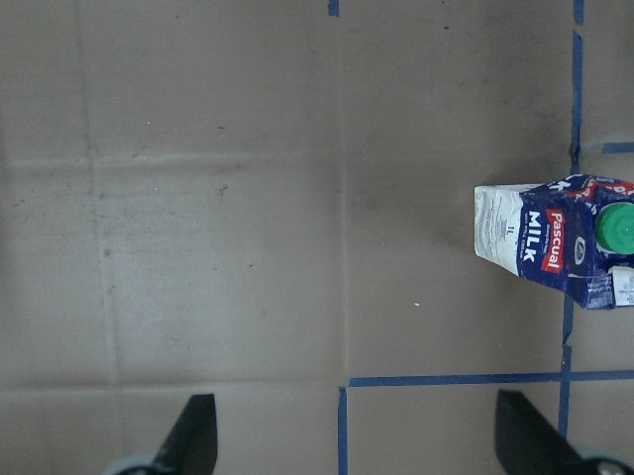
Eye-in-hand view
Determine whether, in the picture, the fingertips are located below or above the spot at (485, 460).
above

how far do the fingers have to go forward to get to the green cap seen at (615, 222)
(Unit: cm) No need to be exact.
12 centimeters

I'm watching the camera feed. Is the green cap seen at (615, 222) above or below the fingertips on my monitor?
above

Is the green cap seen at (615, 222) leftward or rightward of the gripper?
right

